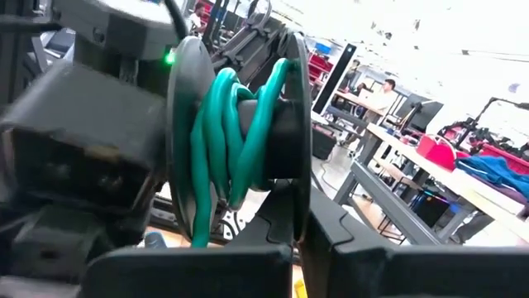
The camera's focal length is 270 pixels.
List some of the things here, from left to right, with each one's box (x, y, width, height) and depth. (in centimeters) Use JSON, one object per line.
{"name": "green rubber tube", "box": [191, 59, 100, 188], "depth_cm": 9.5}
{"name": "black computer monitor", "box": [312, 44, 44, 69], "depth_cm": 320.5}
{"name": "black computer monitor", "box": [395, 94, 48, 38], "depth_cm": 382.9}
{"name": "red bag", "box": [417, 135, 40, 36], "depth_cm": 140.5}
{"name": "blue jacket", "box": [456, 156, 73, 46], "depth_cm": 119.4}

